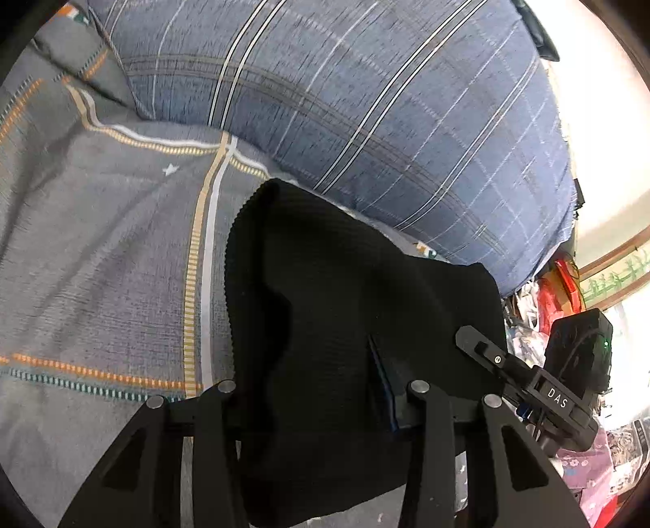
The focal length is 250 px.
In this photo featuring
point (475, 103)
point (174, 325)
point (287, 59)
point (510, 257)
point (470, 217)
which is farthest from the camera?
point (510, 257)

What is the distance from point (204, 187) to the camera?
17.2 cm

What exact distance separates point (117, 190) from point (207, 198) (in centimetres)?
7.1

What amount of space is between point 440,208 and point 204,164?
329 mm

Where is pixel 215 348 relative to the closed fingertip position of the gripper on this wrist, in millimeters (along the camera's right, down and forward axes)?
(-61, 9, 2)

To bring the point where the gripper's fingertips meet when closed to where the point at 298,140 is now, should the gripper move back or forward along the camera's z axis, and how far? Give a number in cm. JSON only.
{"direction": "forward", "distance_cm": 10.9}

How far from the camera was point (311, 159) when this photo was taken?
263 millimetres

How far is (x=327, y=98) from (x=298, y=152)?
69 millimetres

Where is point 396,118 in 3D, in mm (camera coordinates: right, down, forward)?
(85, -174, 233)

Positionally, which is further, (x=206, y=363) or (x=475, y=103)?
(x=475, y=103)

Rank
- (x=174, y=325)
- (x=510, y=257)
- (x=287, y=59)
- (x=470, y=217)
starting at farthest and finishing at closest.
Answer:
(x=510, y=257) > (x=470, y=217) > (x=287, y=59) > (x=174, y=325)

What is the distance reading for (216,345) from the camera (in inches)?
5.29

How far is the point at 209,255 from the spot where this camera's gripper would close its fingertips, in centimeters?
9.0

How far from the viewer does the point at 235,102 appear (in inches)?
7.47

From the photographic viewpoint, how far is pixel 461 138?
10.23 inches

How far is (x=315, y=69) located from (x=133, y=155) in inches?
6.98

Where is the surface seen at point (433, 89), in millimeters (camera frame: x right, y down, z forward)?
(128, -209, 207)

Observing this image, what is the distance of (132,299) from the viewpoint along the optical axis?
0.111 metres

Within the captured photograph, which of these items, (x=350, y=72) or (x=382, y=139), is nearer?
(x=350, y=72)

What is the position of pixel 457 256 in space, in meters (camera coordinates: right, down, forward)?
(0.272, -0.034, 0.446)

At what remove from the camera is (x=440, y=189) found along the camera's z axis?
1.050ft

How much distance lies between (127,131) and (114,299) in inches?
6.00

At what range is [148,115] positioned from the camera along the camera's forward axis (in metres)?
0.167

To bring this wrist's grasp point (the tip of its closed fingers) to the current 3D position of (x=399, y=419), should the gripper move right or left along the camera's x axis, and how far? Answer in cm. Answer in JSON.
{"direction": "right", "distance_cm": 2.6}

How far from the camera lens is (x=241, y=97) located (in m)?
0.187

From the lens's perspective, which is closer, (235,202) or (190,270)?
(190,270)

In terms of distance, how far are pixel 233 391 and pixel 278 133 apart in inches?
9.44
